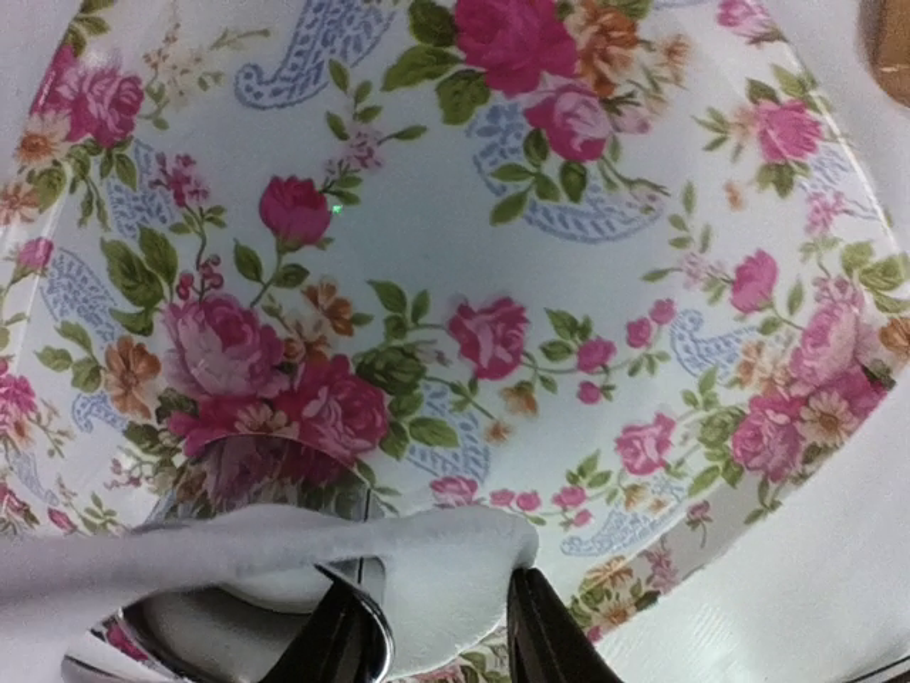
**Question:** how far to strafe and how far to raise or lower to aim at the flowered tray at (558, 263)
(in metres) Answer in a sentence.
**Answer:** Move 0.022 m right and 0.058 m up.

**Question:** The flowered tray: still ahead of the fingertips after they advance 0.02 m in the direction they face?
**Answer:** yes

